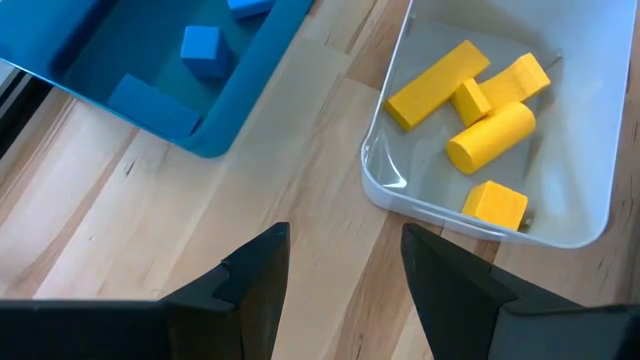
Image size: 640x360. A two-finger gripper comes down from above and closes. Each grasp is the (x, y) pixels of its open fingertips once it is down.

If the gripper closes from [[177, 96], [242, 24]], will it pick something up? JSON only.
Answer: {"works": true}

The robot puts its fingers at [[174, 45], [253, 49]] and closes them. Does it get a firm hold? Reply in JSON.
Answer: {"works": true}

